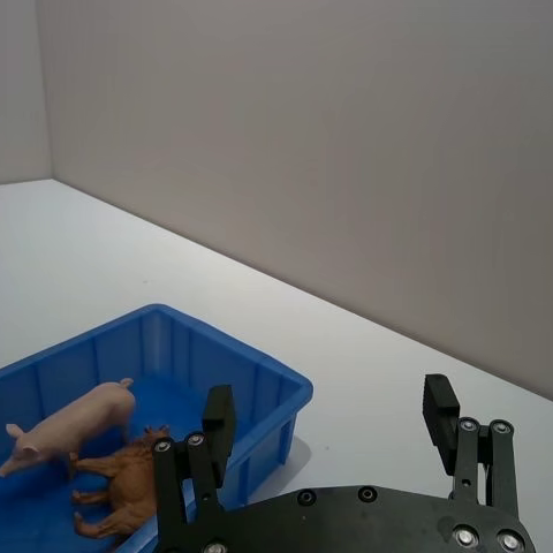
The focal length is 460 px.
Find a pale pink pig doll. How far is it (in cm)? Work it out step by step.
Location: (106, 406)
Opposite edges: (57, 411), (75, 452)
Apparent size = √((75 − 57)² + (452 − 411)²) = 45 px
Physical size ≈ 3.1 cm
Distance from the camera = focal length × physical size / apparent size = 460 × 3.1 / 45 = 31.7 cm
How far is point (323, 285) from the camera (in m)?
0.62
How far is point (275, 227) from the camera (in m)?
0.64
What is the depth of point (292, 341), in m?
0.53
